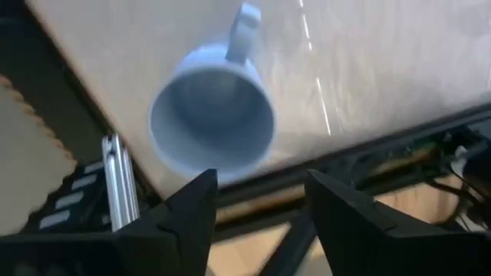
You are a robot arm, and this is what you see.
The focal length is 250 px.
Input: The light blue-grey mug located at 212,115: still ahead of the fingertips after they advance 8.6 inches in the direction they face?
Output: no
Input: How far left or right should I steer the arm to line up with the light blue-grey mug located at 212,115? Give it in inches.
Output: Seen from the wrist camera, the light blue-grey mug located at 212,115 is offset from the fingertips by 1.7 inches to the left.
